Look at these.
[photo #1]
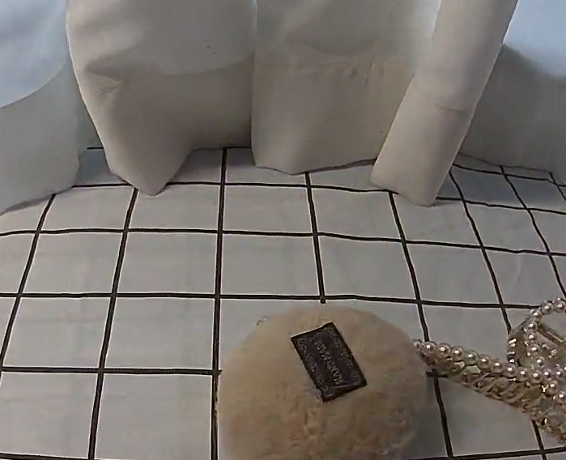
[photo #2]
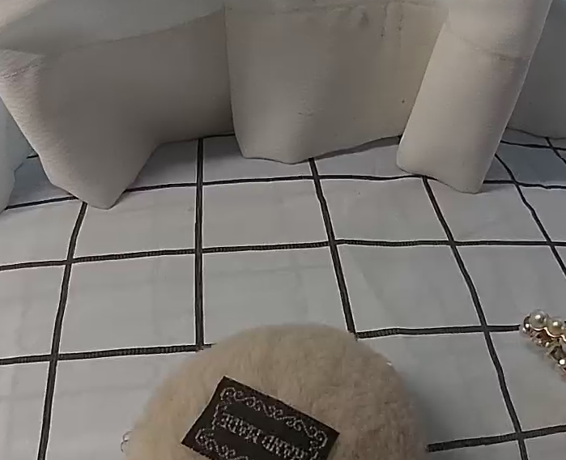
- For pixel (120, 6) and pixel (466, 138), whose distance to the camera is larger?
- Pixel (466, 138).
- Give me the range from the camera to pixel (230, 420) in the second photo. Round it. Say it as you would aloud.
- Nine centimetres.
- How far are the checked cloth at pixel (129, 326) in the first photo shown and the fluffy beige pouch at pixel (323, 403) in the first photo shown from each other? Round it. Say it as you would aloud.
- Ten centimetres.
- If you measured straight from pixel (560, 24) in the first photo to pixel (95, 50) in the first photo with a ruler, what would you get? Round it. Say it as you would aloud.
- Twenty-six centimetres.
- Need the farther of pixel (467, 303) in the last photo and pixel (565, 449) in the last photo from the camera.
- Pixel (467, 303) in the last photo.
